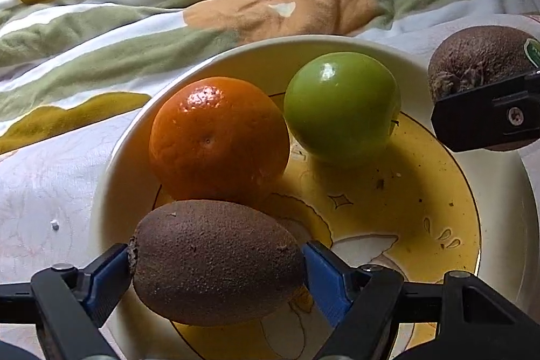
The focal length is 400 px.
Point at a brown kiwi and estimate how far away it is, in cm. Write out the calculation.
Pixel: (207, 262)
Opposite edges: (131, 262), (303, 262)
Apparent size = 303 − 131 = 172 px
Real size ≈ 5.9 cm
Distance from the camera = focal length × real size / apparent size = 400 × 5.9 / 172 = 13.7 cm
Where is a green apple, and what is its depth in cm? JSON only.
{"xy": [341, 102], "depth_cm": 16.7}
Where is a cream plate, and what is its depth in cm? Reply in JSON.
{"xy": [426, 212], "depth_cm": 17.6}
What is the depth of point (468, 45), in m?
0.11
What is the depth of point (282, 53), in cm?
21.6
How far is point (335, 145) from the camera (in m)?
0.17
